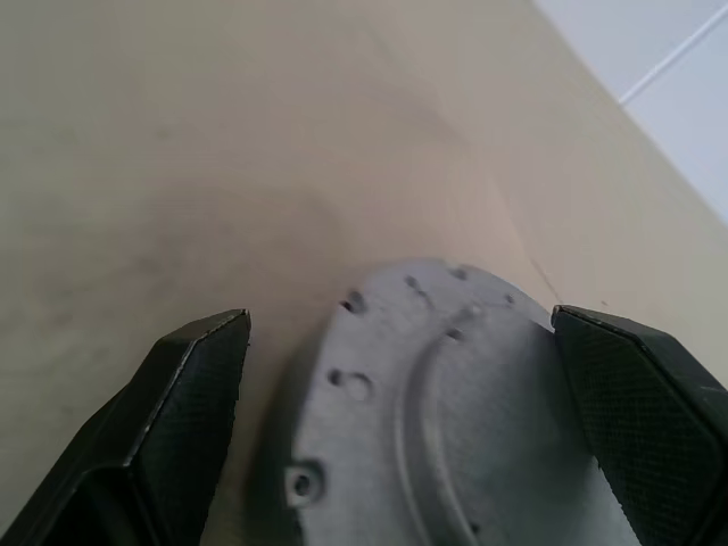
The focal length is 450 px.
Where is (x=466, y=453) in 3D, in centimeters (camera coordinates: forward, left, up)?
(7.6, -1.8, -3.1)

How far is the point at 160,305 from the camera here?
91mm

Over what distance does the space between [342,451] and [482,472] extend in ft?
0.09

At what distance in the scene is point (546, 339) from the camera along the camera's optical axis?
0.325 ft

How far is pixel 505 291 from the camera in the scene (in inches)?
4.15

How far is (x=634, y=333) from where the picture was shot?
0.249 feet

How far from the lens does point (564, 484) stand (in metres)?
0.08

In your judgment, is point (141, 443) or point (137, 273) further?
point (137, 273)

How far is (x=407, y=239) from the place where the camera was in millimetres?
137

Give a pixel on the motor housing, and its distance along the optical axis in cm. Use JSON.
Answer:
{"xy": [455, 398], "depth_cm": 8.0}

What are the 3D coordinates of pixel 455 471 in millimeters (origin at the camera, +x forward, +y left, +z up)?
(74, -15, -33)

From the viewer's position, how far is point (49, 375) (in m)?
0.08

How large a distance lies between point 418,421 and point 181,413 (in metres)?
0.04

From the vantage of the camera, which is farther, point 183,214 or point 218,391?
point 183,214

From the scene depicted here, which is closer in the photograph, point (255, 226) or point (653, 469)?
point (653, 469)

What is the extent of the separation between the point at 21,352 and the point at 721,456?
0.11 m

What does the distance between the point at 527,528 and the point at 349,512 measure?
32 millimetres

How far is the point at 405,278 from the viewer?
9.6 centimetres
